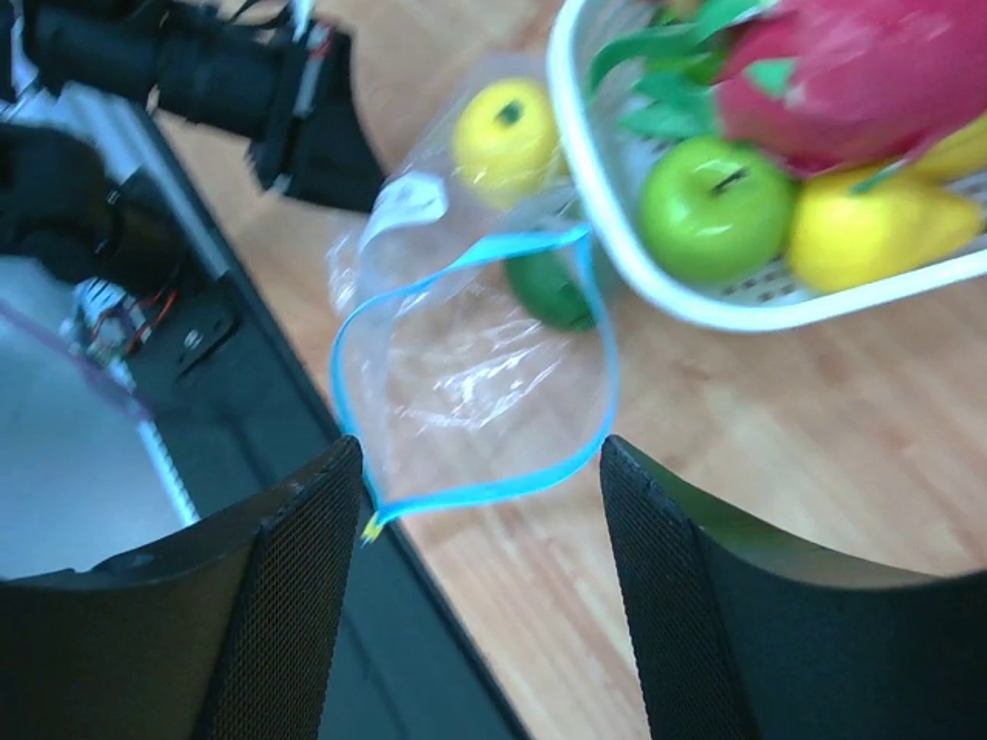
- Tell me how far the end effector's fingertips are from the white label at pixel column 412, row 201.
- About 20.4 cm
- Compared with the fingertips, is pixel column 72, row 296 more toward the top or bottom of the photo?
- Top
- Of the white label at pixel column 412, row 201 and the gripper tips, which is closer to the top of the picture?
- The white label at pixel column 412, row 201
